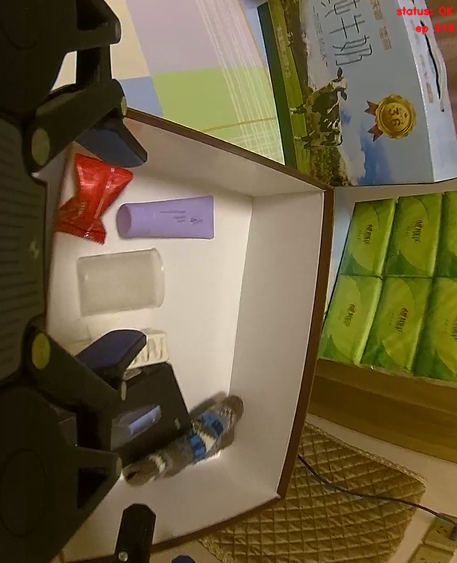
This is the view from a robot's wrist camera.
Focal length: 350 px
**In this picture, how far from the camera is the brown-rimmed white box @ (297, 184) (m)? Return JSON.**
{"estimate_m": 0.317}

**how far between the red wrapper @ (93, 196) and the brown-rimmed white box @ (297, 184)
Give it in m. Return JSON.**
{"estimate_m": 0.185}

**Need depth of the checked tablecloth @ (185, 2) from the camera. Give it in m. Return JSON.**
{"estimate_m": 0.307}

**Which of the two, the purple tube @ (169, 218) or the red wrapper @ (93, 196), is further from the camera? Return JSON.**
{"estimate": "purple tube"}

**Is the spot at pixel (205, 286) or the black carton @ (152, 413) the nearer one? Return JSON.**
{"estimate": "black carton @ (152, 413)"}

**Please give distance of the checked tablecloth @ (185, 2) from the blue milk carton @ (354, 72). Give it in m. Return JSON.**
{"estimate_m": 0.212}

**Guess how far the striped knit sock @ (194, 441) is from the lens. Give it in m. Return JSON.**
{"estimate_m": 0.318}

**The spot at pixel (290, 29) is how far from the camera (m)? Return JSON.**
{"estimate_m": 0.350}

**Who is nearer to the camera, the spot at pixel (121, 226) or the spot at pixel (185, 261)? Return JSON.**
{"estimate": "spot at pixel (121, 226)"}

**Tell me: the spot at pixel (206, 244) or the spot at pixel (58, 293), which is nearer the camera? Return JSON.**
{"estimate": "spot at pixel (58, 293)"}

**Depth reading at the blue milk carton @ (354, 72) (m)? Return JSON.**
{"estimate_m": 0.317}

